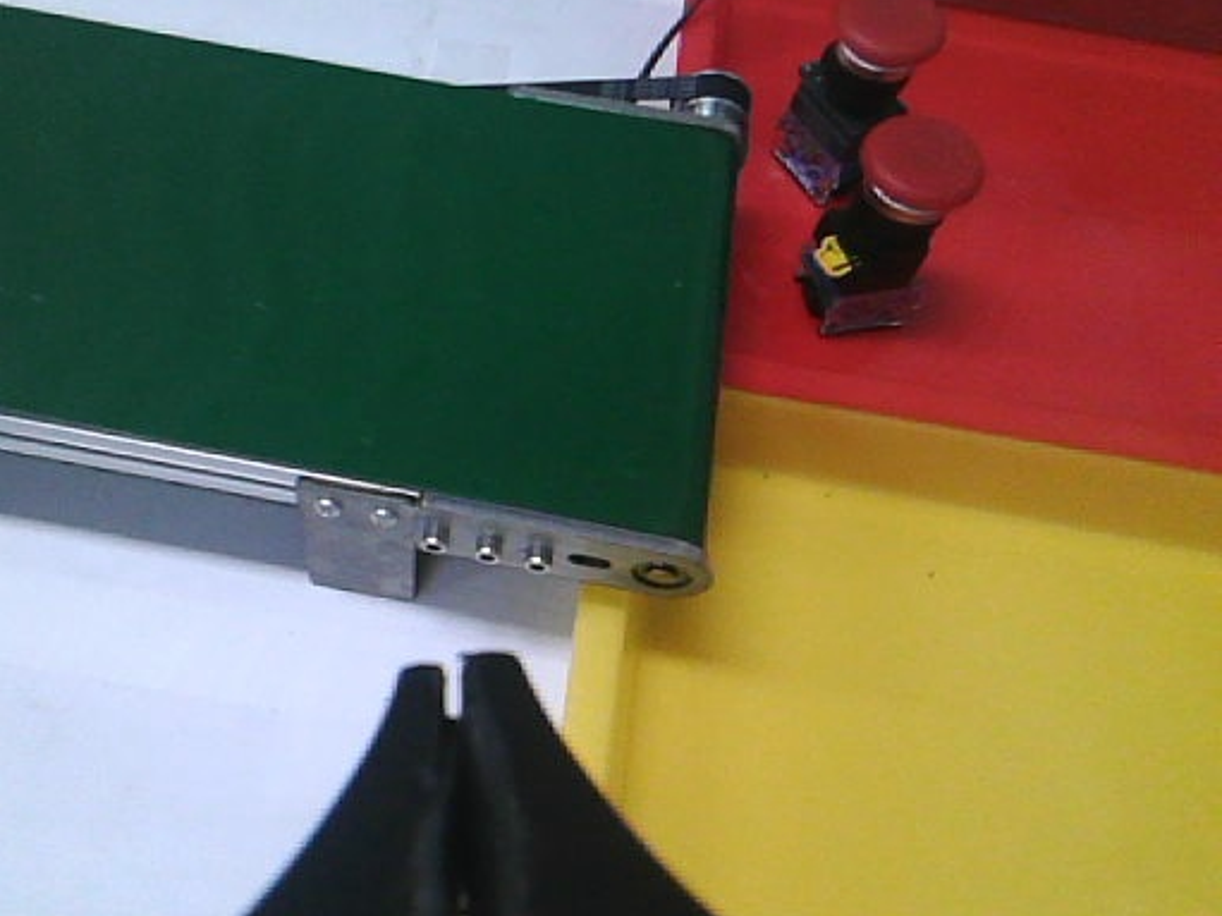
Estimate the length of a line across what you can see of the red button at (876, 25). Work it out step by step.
True size ~ 3.5 cm
Edges: (838, 25), (943, 25)
Size in the image = 943 - 838 = 105 px
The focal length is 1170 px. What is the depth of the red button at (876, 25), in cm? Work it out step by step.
Depth = focal length * true size / size in the image = 1170 * 3.5 / 105 = 39.0 cm
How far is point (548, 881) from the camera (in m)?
0.07
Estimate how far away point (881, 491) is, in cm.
39.9
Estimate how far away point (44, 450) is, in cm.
32.8
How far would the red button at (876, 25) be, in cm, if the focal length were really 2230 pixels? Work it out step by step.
Depth = focal length * true size / size in the image = 2230 * 3.5 / 105 = 74.3 cm
